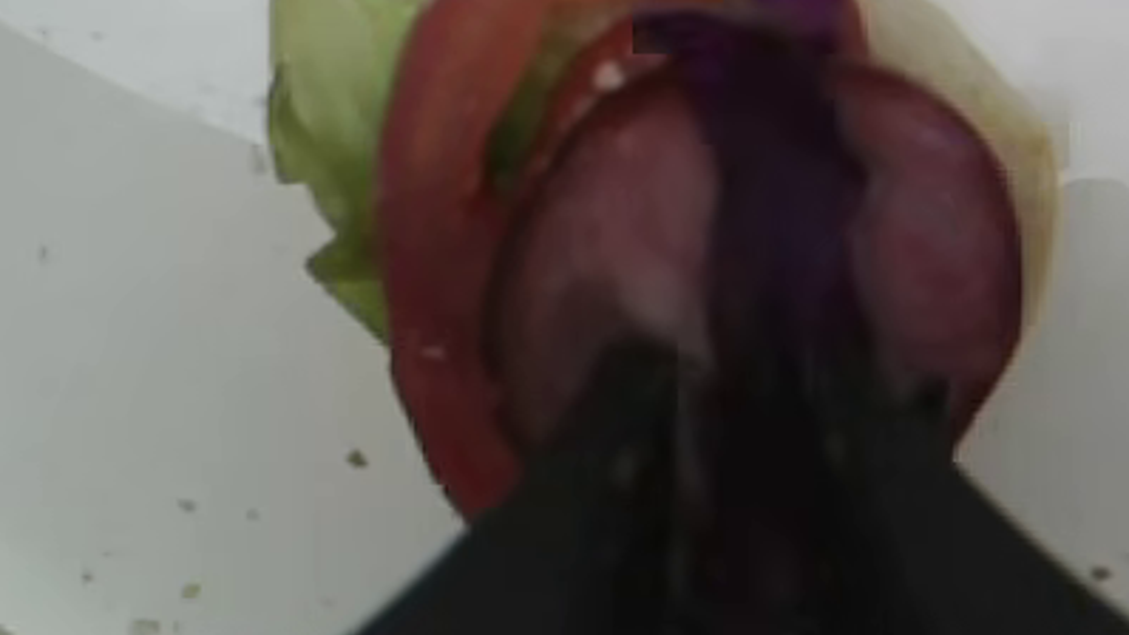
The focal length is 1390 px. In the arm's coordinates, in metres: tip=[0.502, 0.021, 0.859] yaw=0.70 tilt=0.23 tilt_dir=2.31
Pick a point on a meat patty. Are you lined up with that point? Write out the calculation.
Meat patty: at (937, 248)
Where the gripper would land: (734, 258)
Error right in the picture: about 0.022 m
Error up in the picture: about 0.010 m
Picture right, in the arm's axes = (cos(yaw), sin(yaw)) = (cos(0.70), sin(0.70)) = (0.765, 0.644)
Picture up, in the arm's axes = (-sin(yaw), cos(yaw)) = (-0.644, 0.765)
Move = error right * picture right + error up * picture up = 0.022 * (0.765, 0.644) + 0.010 * (-0.644, 0.765) = (0.010, 0.022) m
New position = tip + move = (0.502, 0.021) + (0.010, 0.022) = (0.512, 0.043) m
Length of the move = sqrt(0.010^2 + 0.022^2) = 0.024 m
Lined up (within 0.02 m)? 0.024 >= 0.02, so no
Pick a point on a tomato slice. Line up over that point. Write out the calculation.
Tomato slice: at (455, 160)
Where the gripper would land: (734, 258)
Error right in the picture: about -0.031 m
Error up in the picture: about 0.019 m
Picture right, in the arm's axes = (cos(yaw), sin(yaw)) = (cos(0.70), sin(0.70)) = (0.765, 0.644)
Picture up, in the arm's axes = (-sin(yaw), cos(yaw)) = (-0.644, 0.765)
Move = error right * picture right + error up * picture up = -0.031 * (0.765, 0.644) + 0.019 * (-0.644, 0.765) = (-0.036, -0.005) m
New position = tip + move = (0.502, 0.021) + (-0.036, -0.005) = (0.466, 0.016) m
Length of the move = sqrt((-0.036)^2 + (-0.005)^2) = 0.036 m
Lined up to begin with (within 0.02 m)? 0.036 >= 0.02, so no
